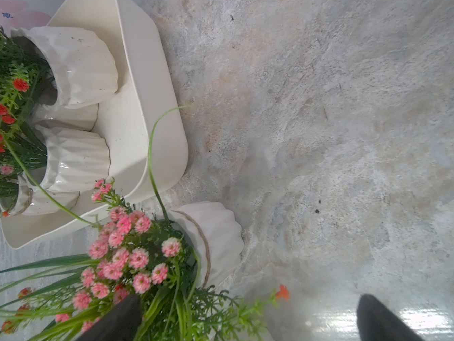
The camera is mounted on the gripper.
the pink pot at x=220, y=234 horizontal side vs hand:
Left
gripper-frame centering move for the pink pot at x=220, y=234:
3.7 centimeters to the left; 7.2 centimeters down
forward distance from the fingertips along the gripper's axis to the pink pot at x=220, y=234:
13.0 centimeters
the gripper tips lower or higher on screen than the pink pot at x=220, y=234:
Lower
